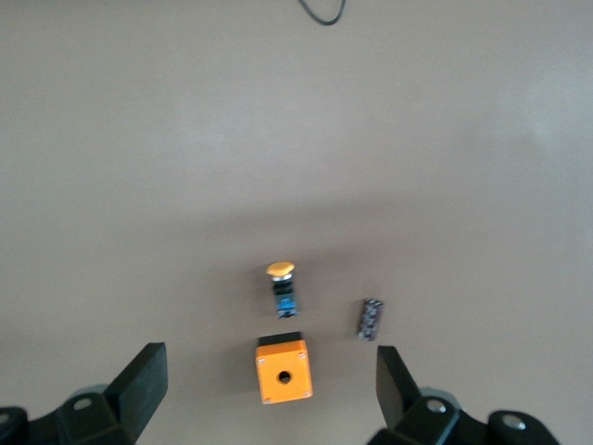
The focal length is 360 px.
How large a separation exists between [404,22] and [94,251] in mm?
572

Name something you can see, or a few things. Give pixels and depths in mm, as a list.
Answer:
- table [267,385]: 529 mm

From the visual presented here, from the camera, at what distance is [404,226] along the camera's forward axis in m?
0.57

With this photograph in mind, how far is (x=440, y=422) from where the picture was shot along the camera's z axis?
3.83 inches

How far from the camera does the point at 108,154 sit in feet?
1.69

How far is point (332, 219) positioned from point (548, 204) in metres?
0.36

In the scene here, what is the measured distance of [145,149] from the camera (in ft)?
1.70

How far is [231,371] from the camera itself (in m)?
0.58

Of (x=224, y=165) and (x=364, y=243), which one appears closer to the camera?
(x=224, y=165)

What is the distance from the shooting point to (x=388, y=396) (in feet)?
0.42

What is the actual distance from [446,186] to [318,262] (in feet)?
0.78

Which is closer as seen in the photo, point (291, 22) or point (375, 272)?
point (291, 22)

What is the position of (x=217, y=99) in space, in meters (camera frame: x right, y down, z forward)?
(-0.118, -0.180, 0.518)

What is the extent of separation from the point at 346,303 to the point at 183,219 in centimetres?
28.8

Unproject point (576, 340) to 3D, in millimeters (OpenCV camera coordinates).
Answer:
(495, 208, 633)

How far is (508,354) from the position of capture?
0.62 metres

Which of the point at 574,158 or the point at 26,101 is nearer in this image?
the point at 26,101

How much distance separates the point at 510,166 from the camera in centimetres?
57.2
